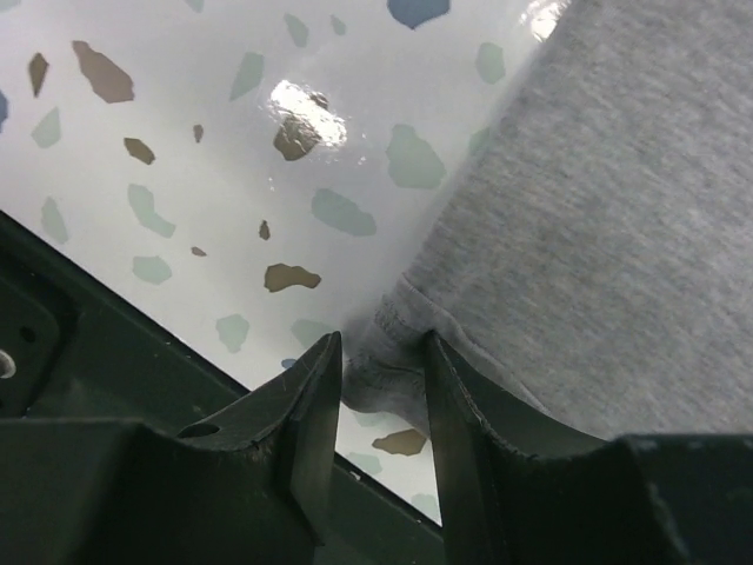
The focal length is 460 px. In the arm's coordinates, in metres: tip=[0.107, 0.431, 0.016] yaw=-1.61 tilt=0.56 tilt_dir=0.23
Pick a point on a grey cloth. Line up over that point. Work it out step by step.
Grey cloth: pixel (584, 265)
Where the gripper would land: (383, 340)
Gap right in the picture ≈ 0.059 m
Gap up in the picture ≈ 0.029 m
Picture right, in the arm's axes = (cos(yaw), sin(yaw)) = (cos(-1.61), sin(-1.61)) = (-0.039, -0.999)
Picture up, in the arm's axes = (-sin(yaw), cos(yaw)) = (0.999, -0.039)
Move = gap right · picture right + gap up · picture up = 0.059 · (-0.039, -0.999) + 0.029 · (0.999, -0.039) = (0.027, -0.060) m
New position = tip + move = (0.107, 0.431) + (0.027, -0.060) = (0.134, 0.371) m
Length of the move = √(0.027² + (-0.060)²) = 0.066 m
Lined up already (within 0.02 m)? 0.066 ≥ 0.02, so no
